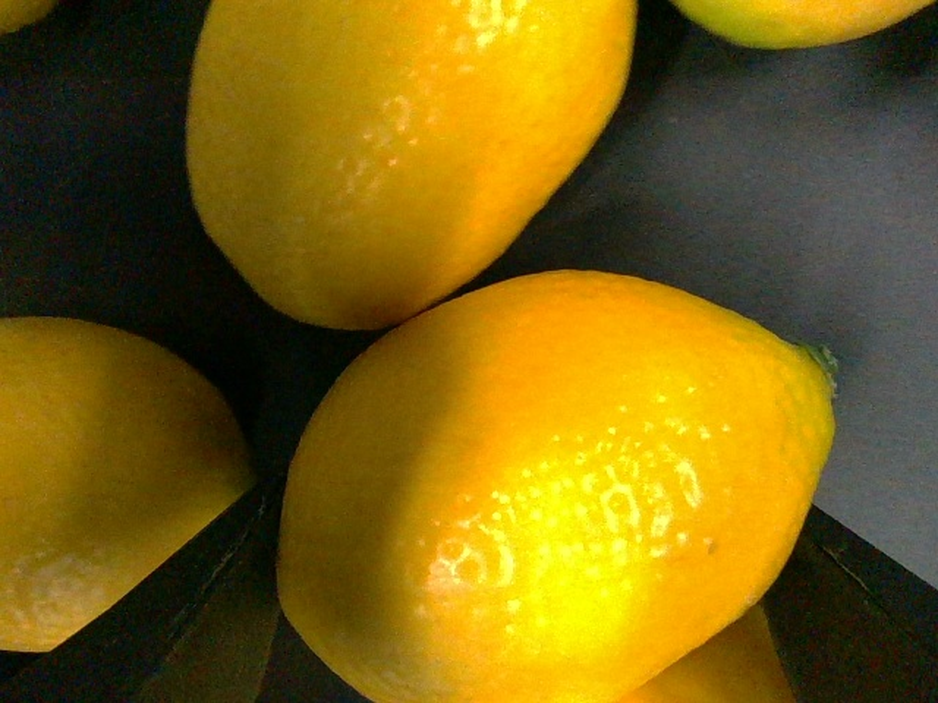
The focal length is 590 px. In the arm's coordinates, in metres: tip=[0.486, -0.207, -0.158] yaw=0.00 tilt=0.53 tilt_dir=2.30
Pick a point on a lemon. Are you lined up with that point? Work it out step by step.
Lemon: at (588, 440)
Where the gripper would land: (515, 489)
Error right in the image ~ 0.017 m
Error up in the image ~ 0.019 m
Image right, in the arm's axes = (cos(yaw), sin(yaw)) = (cos(0.00), sin(0.00)) = (1.000, 0.000)
Image up, in the arm's axes = (-sin(yaw), cos(yaw)) = (0.000, 1.000)
Move = error right * image right + error up * image up = 0.017 * (1.000, 0.000) + 0.019 * (0.000, 1.000) = (0.017, 0.019) m
New position = tip + move = (0.486, -0.207) + (0.017, 0.019) = (0.503, -0.188) m
Distance to move = sqrt(0.017**2 + 0.019**2) = 0.025 m
Lined up (within 0.02 m)? 0.025 >= 0.02, so no
